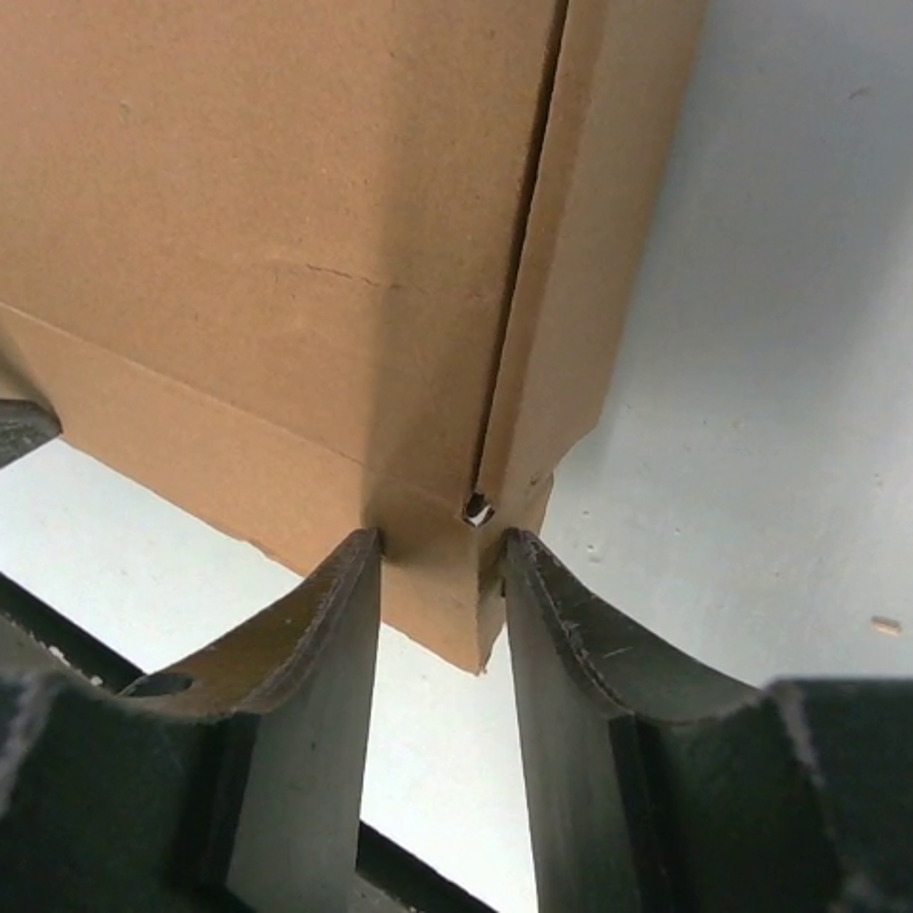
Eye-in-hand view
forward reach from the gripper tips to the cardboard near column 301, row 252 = 1.2 inches.
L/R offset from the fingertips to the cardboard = Left: 1.0 inches.
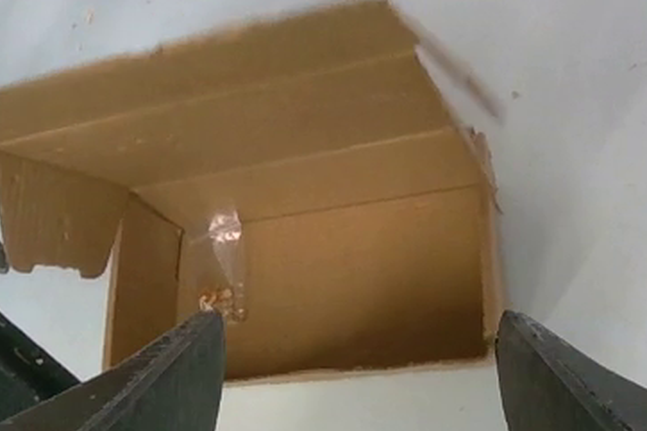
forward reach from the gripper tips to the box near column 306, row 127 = 4.7 inches.
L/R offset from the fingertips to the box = Left: 0.8 inches.
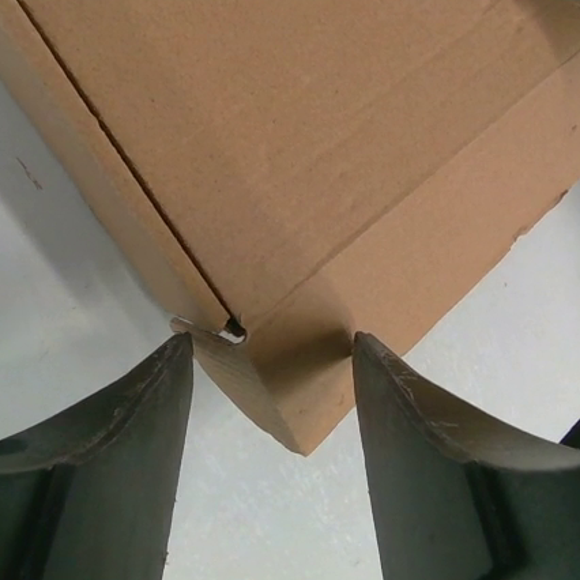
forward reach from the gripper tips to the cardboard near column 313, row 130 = 1.2 inches.
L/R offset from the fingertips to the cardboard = Right: 0.4 inches.
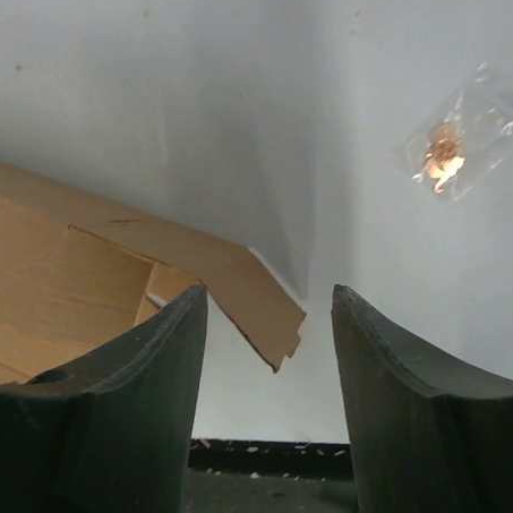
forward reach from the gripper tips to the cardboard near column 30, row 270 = 1.1 inches.
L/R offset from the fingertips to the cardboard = Left: 4.0 inches.
